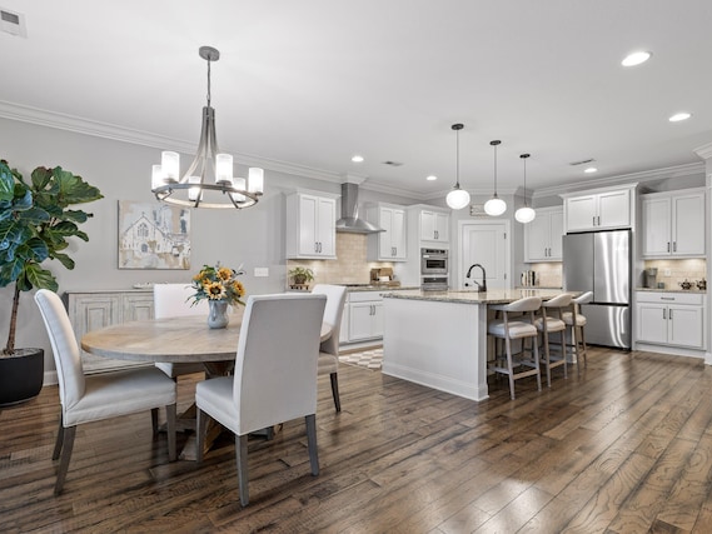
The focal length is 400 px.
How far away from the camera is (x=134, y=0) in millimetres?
2192

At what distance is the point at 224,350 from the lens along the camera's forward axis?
6.25ft

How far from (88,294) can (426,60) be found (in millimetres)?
3621

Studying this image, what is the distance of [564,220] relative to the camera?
6.41 metres

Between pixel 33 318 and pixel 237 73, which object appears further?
pixel 33 318

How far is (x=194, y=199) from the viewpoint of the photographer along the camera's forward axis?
288 cm

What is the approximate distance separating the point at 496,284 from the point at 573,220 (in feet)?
5.35

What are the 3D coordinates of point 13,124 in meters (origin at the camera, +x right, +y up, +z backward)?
(-3.18, 1.32, -3.66)

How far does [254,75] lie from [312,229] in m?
2.70

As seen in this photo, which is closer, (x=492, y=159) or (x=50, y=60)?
(x=50, y=60)

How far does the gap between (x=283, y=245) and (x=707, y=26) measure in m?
4.57

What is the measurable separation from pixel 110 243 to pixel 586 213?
253 inches

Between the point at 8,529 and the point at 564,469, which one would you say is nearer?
the point at 8,529

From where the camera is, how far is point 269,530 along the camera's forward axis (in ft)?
5.54

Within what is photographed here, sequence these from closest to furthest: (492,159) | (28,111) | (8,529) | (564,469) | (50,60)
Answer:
(8,529) < (564,469) < (50,60) < (28,111) < (492,159)

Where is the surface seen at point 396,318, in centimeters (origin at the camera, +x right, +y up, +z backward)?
(42, -54, -422)

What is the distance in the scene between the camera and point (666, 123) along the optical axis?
4043 mm

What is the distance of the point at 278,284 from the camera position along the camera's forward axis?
18.1 feet

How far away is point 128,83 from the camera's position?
314cm

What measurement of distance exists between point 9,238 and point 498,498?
12.1ft

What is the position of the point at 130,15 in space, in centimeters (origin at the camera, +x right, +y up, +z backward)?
(-132, 147, -232)

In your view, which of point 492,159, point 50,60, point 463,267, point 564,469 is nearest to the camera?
point 564,469

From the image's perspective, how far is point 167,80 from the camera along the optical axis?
3100 millimetres
